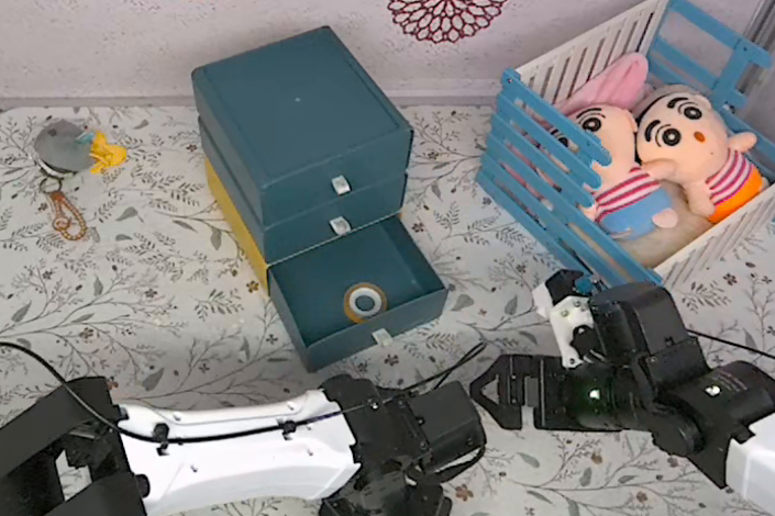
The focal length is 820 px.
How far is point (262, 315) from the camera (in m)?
1.010
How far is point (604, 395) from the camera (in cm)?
69.6
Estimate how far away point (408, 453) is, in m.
0.595
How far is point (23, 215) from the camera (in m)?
1.113
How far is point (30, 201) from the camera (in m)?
1.125
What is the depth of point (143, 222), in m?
1.109
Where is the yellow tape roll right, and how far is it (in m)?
(362, 302), 1.012 m
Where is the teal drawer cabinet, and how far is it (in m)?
(308, 157), 0.869 m
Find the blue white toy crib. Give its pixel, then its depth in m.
(626, 145), 0.988 m
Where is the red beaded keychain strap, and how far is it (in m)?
(66, 217), 1.104 m
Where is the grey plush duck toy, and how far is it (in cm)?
(62, 143), 109.9 cm
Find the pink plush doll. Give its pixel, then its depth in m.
(628, 195), 0.981 m
